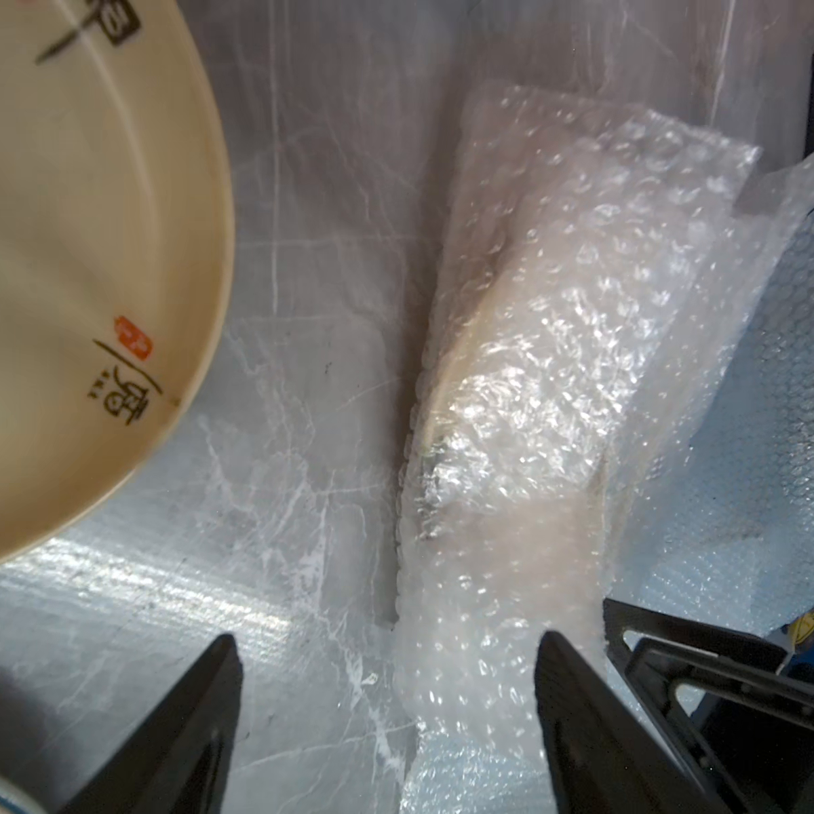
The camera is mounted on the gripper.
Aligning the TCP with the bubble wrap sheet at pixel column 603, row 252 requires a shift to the right.
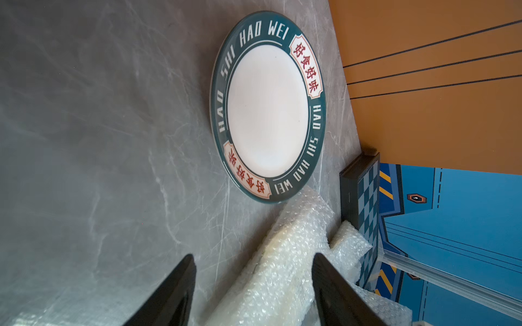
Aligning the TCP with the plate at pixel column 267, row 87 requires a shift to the right.
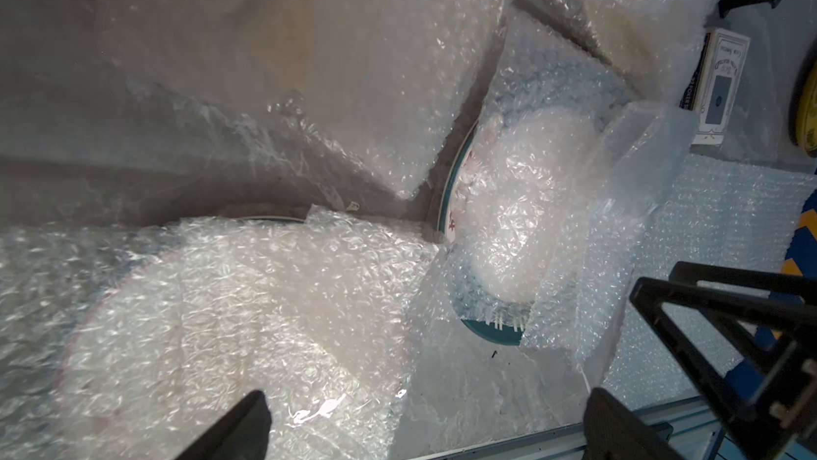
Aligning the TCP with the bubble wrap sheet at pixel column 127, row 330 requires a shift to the left.
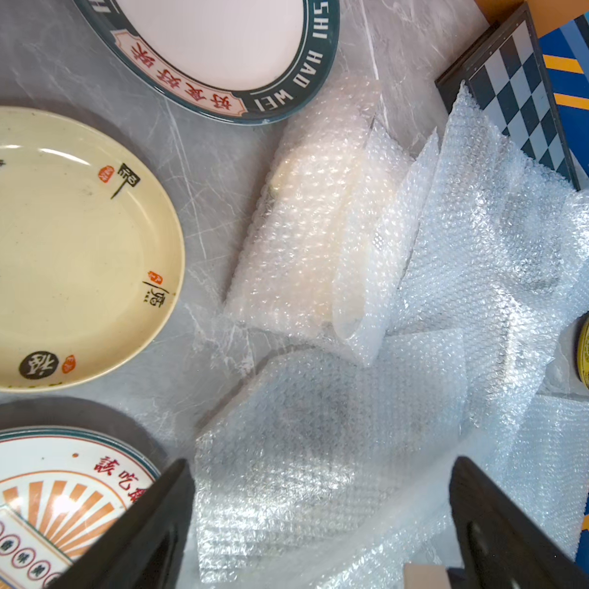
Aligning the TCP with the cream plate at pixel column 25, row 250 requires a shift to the left.
